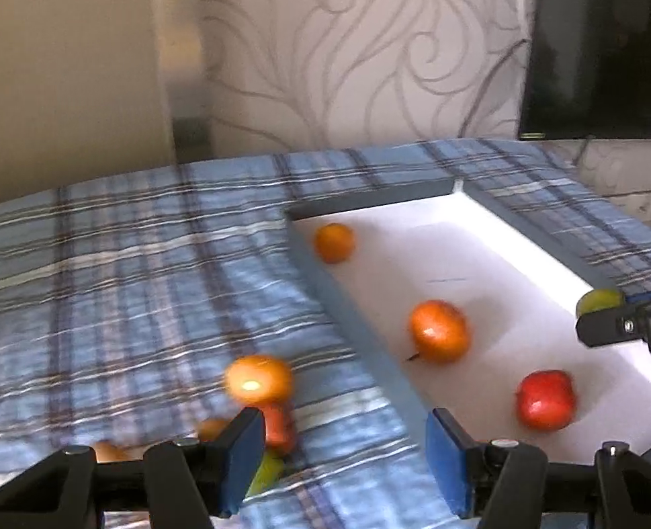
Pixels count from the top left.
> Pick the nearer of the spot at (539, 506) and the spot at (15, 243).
the spot at (539, 506)
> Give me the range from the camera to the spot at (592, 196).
21.0 inches
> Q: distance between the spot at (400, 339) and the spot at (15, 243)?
14.6 inches
